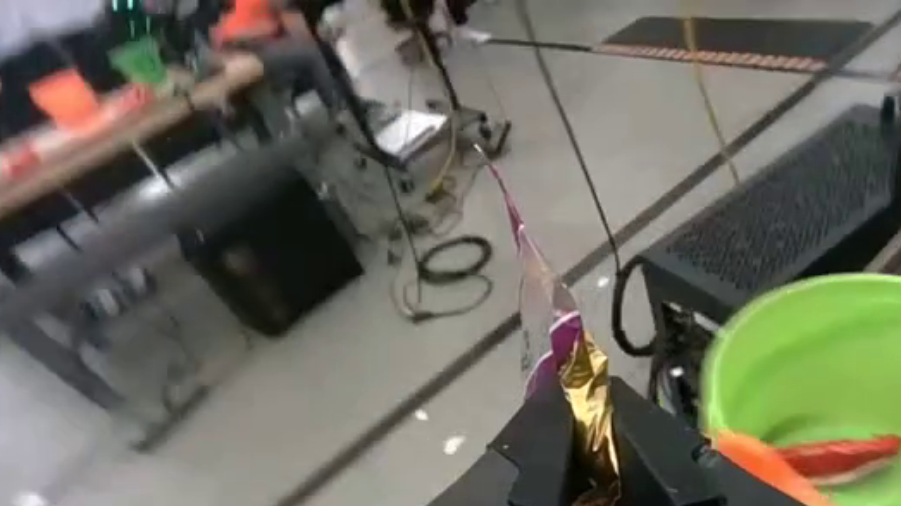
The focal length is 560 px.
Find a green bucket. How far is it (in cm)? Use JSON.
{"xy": [136, 59], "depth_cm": 219.8}
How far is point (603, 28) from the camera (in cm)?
368.7
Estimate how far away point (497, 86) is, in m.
3.517
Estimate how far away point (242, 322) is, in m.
2.258
